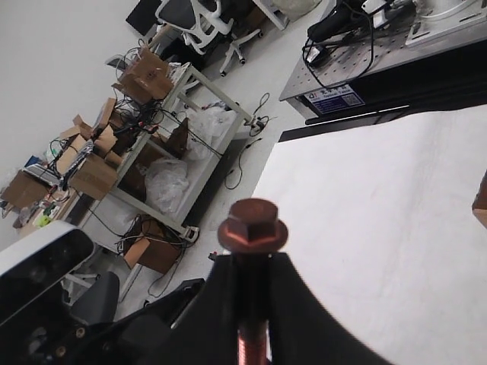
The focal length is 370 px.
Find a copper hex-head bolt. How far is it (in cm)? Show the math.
Pixel: (253, 230)
Endpoints: (220, 226), (285, 226)
Apparent size = 285 - 220 = 65 px
True size ≈ 1.7 cm
Depth = focal length · true size / apparent size = 370 · 1.7 / 65 = 9.7 cm
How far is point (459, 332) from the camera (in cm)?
37.6
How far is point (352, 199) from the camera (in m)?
0.588
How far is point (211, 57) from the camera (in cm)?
451.4
